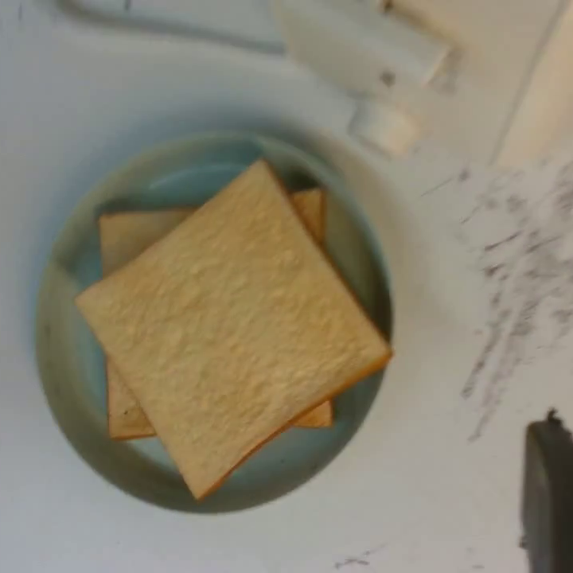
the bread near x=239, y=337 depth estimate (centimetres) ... 33.5
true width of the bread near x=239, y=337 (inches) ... 4.4
